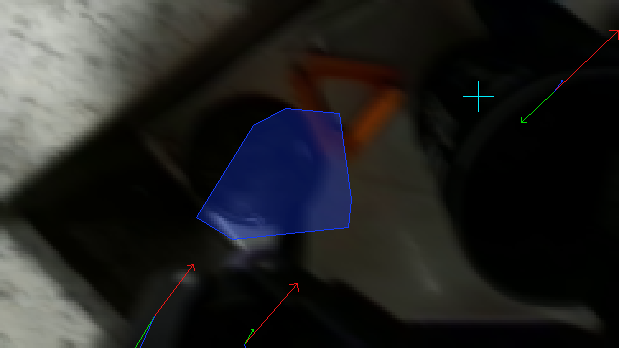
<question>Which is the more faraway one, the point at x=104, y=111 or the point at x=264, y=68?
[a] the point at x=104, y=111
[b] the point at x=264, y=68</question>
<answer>b</answer>
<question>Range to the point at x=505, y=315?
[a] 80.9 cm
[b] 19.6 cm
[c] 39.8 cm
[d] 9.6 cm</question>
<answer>c</answer>
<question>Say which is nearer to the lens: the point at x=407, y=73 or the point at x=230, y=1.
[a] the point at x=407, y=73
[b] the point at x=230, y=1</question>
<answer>b</answer>
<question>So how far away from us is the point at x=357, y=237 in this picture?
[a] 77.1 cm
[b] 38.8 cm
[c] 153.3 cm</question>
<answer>b</answer>
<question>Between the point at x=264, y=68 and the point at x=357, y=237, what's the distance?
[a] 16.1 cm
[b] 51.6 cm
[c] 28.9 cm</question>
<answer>a</answer>
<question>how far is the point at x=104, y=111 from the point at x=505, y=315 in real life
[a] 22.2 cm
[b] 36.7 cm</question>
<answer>b</answer>
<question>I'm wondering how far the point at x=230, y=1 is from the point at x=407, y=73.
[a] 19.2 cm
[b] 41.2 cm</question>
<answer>a</answer>
